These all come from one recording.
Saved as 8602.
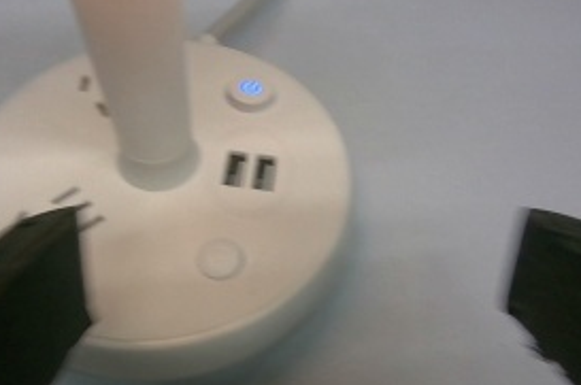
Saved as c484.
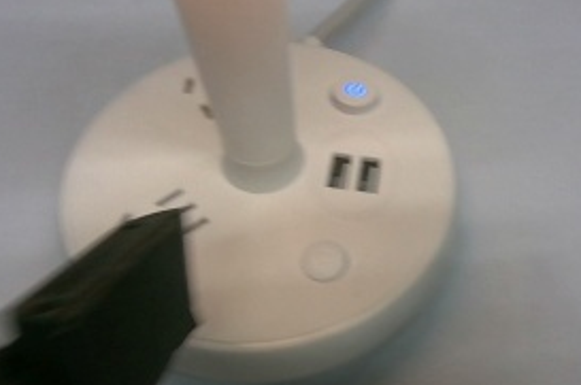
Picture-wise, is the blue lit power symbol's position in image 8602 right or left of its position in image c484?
left
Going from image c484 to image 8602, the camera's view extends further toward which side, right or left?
right
